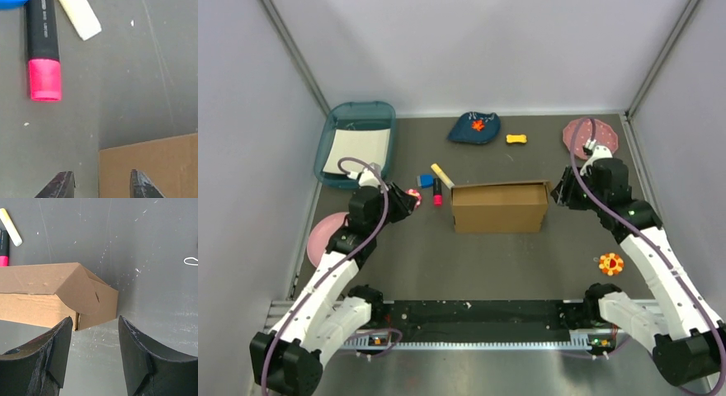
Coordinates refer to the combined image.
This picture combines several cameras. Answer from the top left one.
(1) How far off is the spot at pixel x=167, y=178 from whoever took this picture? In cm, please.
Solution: About 26.3 cm
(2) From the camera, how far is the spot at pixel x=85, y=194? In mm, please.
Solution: About 326 mm
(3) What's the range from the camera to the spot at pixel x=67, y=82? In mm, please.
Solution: About 338 mm
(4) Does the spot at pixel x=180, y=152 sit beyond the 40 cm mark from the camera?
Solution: Nope
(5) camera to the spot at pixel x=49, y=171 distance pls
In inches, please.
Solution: About 12.3 in
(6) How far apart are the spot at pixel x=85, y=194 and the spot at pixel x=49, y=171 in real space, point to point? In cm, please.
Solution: About 4.1 cm
